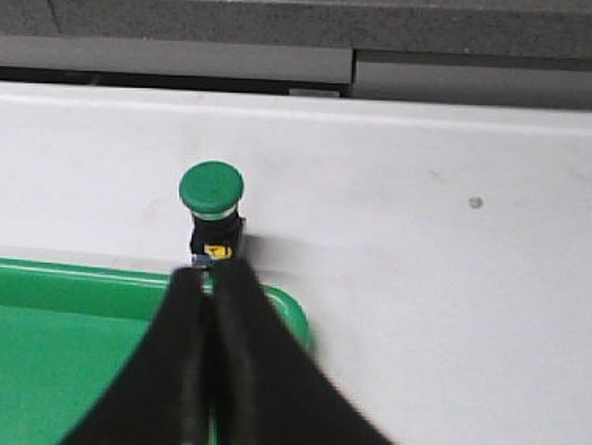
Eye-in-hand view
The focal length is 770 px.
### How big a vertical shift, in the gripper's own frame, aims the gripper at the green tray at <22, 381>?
237 millimetres down

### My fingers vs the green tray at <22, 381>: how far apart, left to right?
111 millimetres to the left

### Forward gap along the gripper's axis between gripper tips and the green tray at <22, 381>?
272 millimetres

